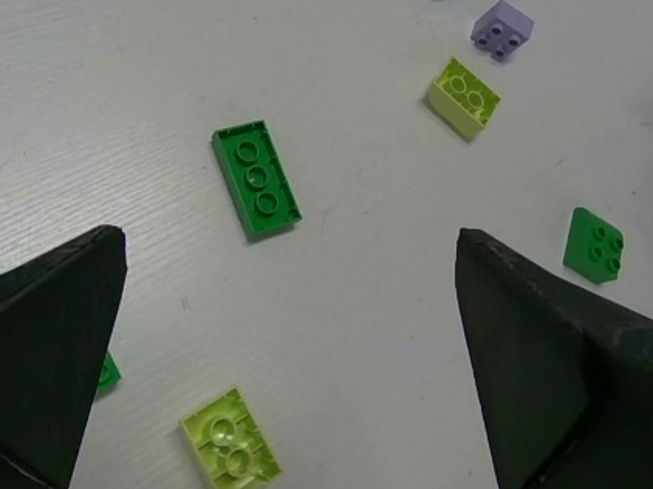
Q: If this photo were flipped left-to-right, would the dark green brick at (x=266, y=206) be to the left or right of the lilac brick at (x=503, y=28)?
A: Right
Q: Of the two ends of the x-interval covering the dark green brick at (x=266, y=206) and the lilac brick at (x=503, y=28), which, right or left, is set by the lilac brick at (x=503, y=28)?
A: Right
